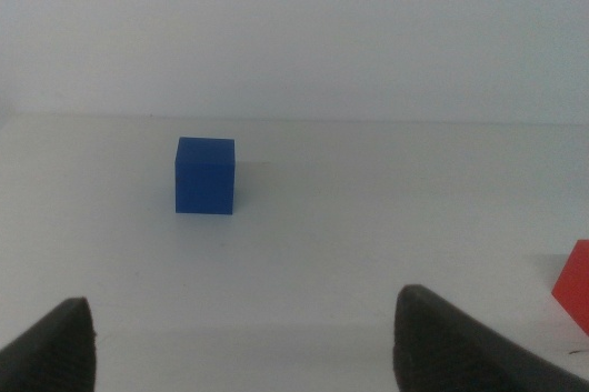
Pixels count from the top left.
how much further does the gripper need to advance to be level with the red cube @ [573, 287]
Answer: roughly 200mm
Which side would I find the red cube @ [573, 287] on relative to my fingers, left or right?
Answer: right
